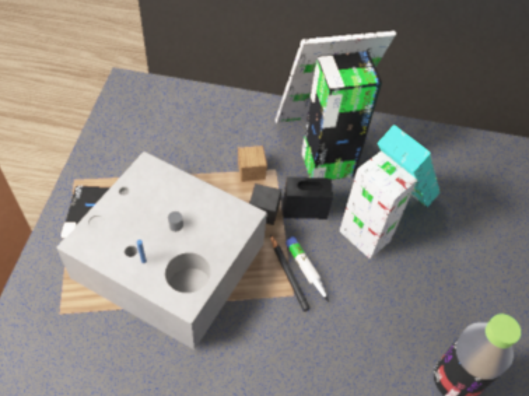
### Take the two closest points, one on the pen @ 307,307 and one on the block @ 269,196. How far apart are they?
About 18 mm

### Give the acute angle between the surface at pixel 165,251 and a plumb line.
About 89 degrees

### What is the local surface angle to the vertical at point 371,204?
About 0 degrees

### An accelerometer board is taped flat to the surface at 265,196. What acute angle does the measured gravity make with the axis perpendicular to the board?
About 0 degrees

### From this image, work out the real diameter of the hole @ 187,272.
About 53 mm

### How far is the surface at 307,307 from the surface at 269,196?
About 159 mm

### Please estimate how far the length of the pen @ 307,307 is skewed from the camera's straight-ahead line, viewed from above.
About 27 degrees

